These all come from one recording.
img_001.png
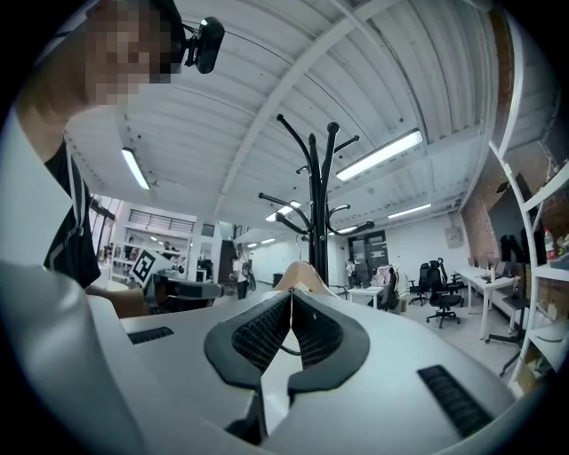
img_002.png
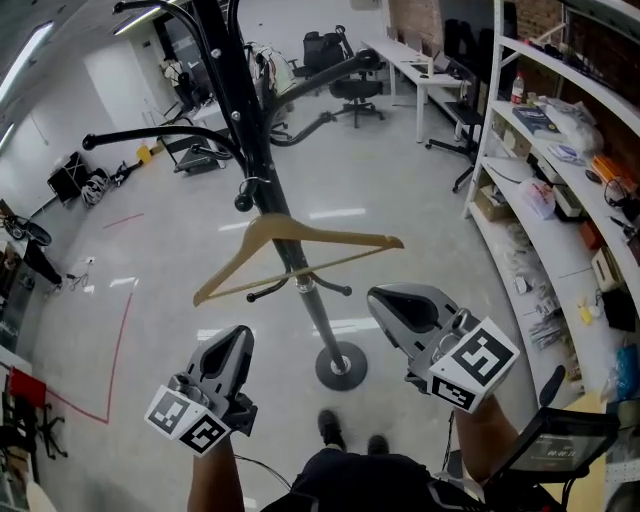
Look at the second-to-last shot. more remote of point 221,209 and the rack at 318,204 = point 221,209
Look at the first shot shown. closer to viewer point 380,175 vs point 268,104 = point 268,104
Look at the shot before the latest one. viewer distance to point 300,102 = 1.2 m
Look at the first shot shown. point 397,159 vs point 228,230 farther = point 228,230
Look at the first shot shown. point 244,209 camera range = 3.9 m
